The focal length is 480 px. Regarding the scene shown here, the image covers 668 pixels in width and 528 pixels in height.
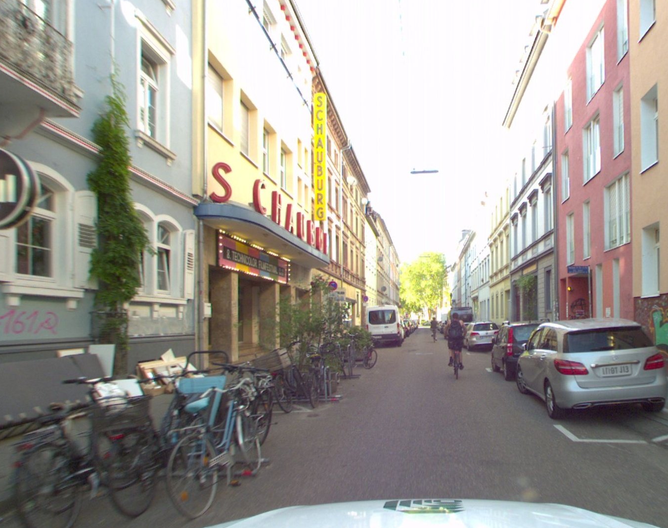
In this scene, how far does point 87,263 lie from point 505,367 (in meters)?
9.46

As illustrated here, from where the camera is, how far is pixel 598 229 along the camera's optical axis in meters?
15.2

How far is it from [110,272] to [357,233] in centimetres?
3491

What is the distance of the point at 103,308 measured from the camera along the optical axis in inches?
380

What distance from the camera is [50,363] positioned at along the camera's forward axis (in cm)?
755

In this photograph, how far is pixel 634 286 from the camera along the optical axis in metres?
11.9

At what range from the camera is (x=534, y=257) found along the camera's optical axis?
23749 mm

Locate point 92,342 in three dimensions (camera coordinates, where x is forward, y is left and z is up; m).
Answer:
(9.26, 4.13, -1.42)

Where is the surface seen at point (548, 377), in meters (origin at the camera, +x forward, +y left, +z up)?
(7.14, -3.49, -1.80)

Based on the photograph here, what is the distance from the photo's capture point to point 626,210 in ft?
43.6

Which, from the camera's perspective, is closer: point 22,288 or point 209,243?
point 22,288

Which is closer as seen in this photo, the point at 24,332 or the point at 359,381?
the point at 24,332

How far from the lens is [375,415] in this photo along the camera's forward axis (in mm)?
7572

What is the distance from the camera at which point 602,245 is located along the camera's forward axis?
48.3 ft

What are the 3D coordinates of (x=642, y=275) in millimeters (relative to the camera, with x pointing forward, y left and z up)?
(11482, -8157, -251)

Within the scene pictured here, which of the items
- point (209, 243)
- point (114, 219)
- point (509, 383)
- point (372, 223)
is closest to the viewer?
point (114, 219)

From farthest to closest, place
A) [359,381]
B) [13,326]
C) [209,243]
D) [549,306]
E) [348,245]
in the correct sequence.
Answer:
[348,245], [549,306], [209,243], [359,381], [13,326]

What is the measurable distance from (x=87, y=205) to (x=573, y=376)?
868 centimetres

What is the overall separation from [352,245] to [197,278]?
27.7 meters

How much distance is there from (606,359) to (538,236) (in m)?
19.0

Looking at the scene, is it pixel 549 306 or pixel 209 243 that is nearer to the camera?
pixel 209 243

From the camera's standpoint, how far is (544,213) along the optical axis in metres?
22.8

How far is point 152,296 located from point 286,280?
9681 millimetres
